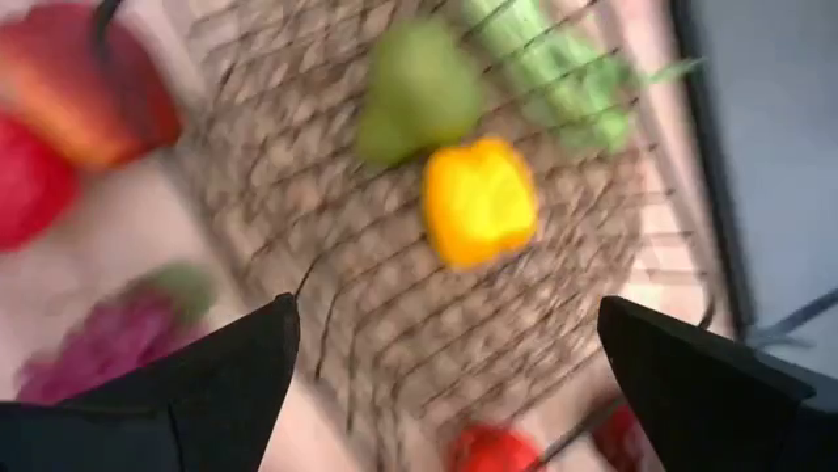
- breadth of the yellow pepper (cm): 7
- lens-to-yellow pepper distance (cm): 26
